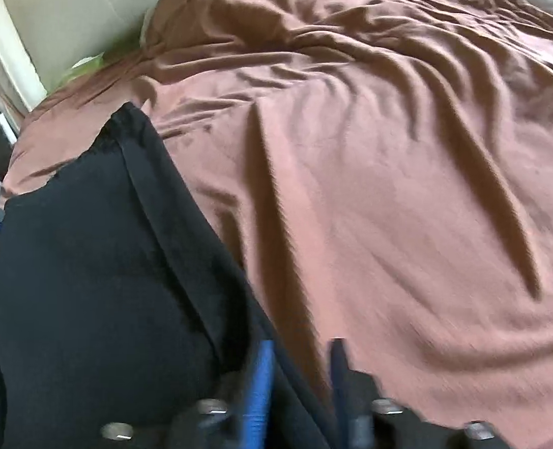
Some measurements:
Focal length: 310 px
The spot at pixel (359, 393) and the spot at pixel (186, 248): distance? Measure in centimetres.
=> 12.1cm
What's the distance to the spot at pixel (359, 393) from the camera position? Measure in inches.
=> 3.0in
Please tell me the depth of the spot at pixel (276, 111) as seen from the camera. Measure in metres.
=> 0.233m
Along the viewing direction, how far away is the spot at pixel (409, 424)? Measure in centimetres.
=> 6.1cm
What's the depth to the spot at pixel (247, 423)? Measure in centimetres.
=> 6.7cm
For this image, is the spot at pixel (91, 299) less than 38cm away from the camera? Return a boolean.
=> true
